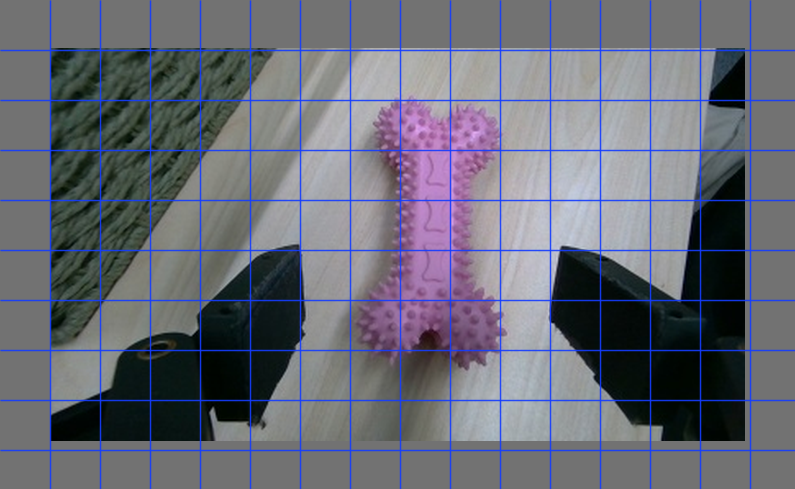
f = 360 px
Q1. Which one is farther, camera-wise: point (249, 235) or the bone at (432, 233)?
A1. point (249, 235)

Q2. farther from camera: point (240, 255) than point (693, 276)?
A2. no

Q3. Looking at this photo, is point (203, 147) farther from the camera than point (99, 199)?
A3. yes

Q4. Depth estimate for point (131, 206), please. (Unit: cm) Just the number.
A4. 14.8

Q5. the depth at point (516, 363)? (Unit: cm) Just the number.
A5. 15.8

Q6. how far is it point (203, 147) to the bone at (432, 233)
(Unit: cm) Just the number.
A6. 12.1

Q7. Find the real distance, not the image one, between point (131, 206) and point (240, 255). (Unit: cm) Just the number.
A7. 4.8

